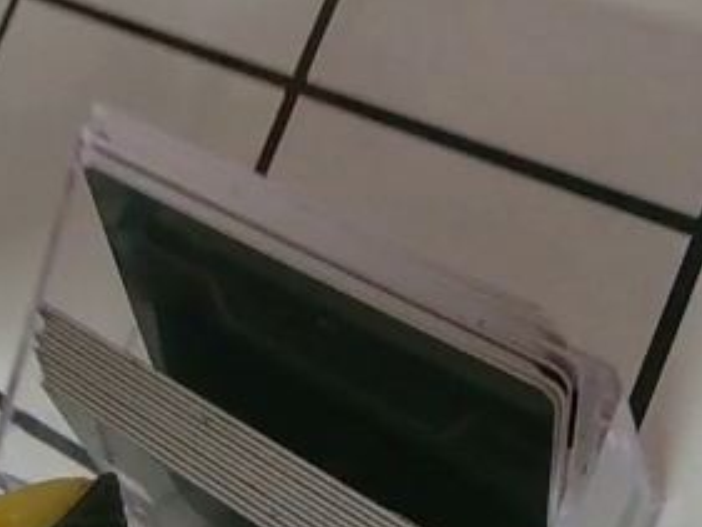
### For this image, determine the depth of point (x=133, y=211).
[1] 0.160 meters [2] 0.074 meters
[1] 0.160 meters

### Could you estimate how far point (x=500, y=323) is from the camera?
[1] 0.247 meters [2] 0.942 meters [3] 0.126 meters [4] 0.482 meters
[3] 0.126 meters

### Find the depth of point (x=488, y=76).
[1] 0.419 meters [2] 0.209 meters
[2] 0.209 meters

